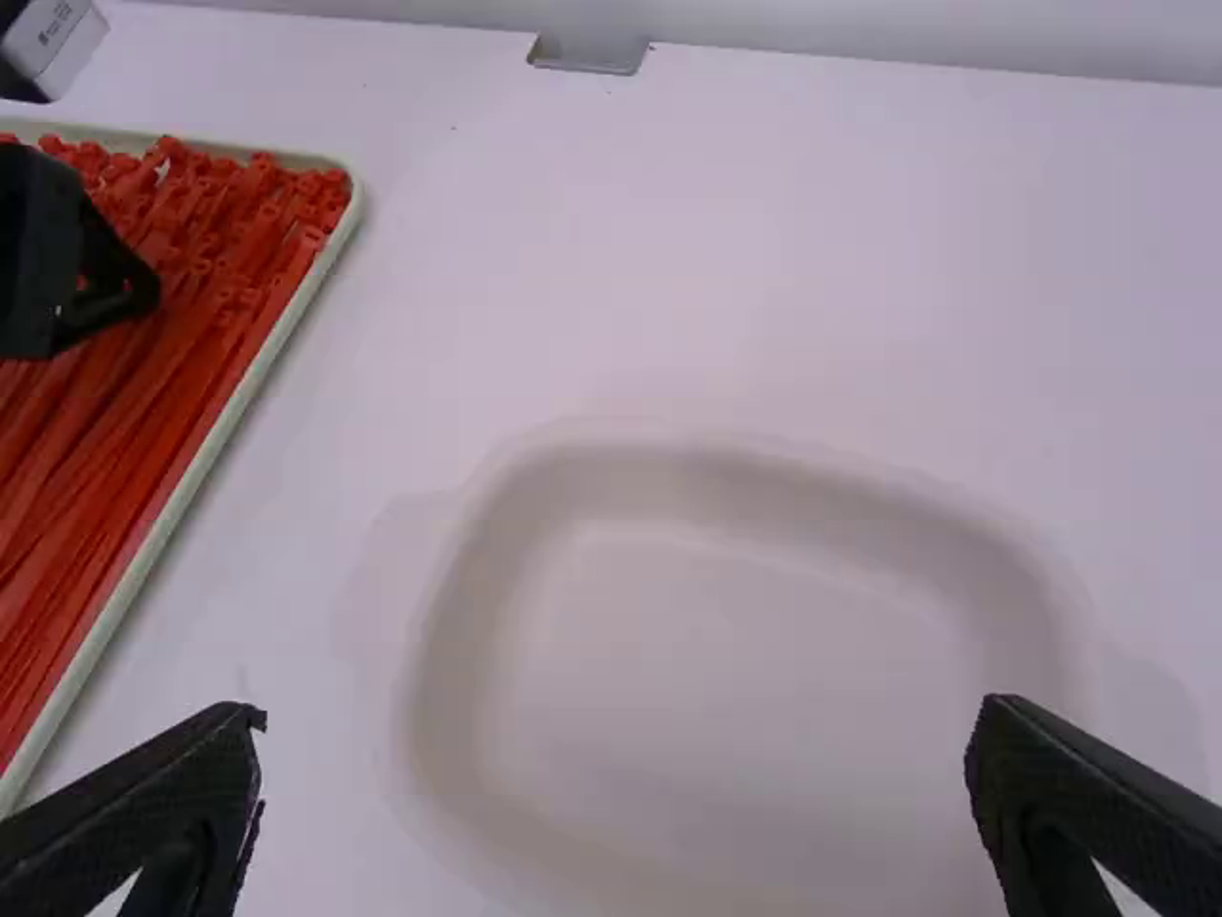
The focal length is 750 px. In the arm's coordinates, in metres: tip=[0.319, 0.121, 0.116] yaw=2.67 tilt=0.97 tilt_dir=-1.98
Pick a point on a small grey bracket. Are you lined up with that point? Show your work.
Small grey bracket: pixel (621, 56)
Where the gripper would land if lowered vertically: (668, 829)
Offset right in the picture ~ -0.012 m
Offset up in the picture ~ 0.389 m
Picture right, in the arm's axes = (cos(yaw), sin(yaw)) = (cos(2.67), sin(2.67)) = (-0.891, 0.454)
Picture up, in the arm's axes = (-sin(yaw), cos(yaw)) = (-0.454, -0.891)
Move = offset right * picture right + offset up * picture up = -0.012 * (-0.891, 0.454) + 0.389 * (-0.454, -0.891) = (-0.166, -0.352) m
New position = tip + move = (0.319, 0.121) + (-0.166, -0.352) = (0.153, -0.231) m
Distance to move = sqrt((-0.166)**2 + (-0.352)**2) = 0.389 m
Lined up (within 0.02 m)? 0.389 >= 0.02, so no
